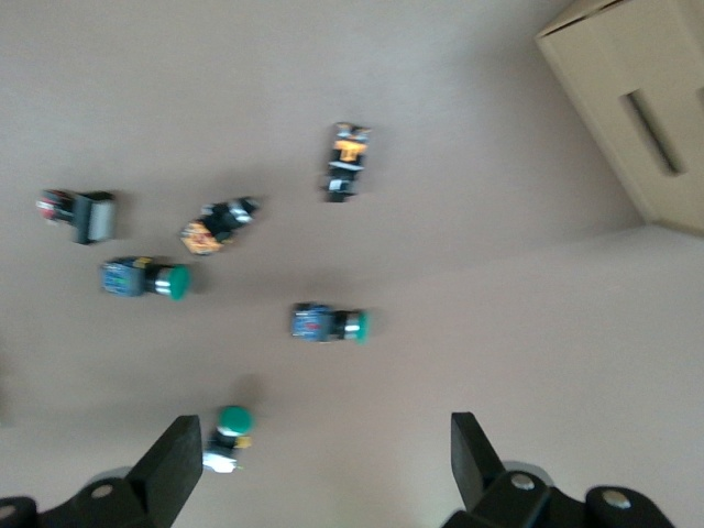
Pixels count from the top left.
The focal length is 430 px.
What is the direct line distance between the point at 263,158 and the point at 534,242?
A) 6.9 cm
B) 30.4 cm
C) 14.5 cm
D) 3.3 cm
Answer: B
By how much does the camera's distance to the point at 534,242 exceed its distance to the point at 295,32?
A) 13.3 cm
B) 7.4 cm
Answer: B
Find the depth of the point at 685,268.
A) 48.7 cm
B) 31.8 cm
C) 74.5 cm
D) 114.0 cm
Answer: A
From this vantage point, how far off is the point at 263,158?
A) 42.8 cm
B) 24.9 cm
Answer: A
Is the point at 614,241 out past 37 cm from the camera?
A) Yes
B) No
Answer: A
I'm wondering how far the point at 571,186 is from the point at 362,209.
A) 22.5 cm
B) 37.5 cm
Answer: A
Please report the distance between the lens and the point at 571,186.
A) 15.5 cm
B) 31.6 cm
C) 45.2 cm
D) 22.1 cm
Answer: C
